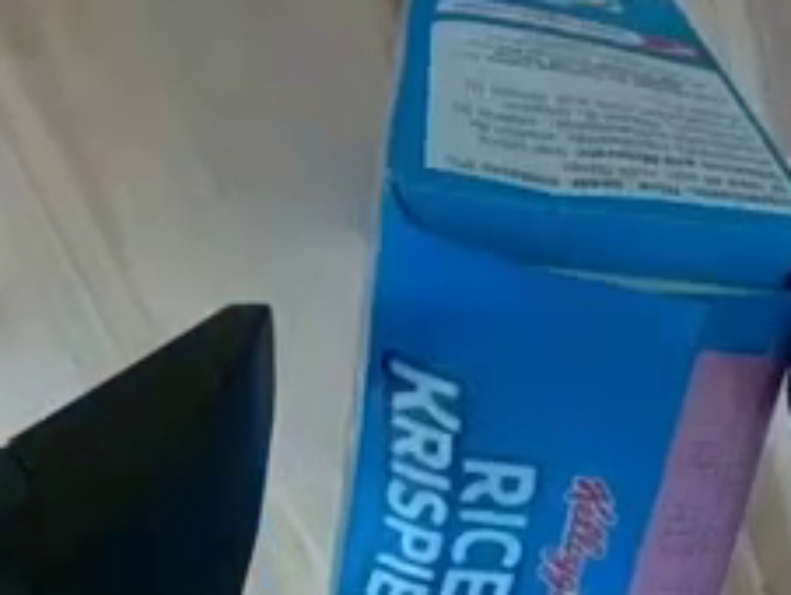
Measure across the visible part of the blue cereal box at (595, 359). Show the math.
Actual span ≈ 3.8 cm
Opposite edges: (367, 331), (777, 382)
Span in pixels = √((777 − 367)² + (382 − 331)²) = 413 px
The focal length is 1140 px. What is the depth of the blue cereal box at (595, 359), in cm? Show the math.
Depth = focal length × actual span / span in pixels = 1140 × 3.8 / 413 = 10.5 cm
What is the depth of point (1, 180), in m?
0.234
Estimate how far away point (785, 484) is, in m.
0.263
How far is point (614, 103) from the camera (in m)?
0.123
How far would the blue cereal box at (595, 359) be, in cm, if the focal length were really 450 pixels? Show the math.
Depth = focal length × actual span / span in pixels = 450 × 3.8 / 413 = 4.1 cm
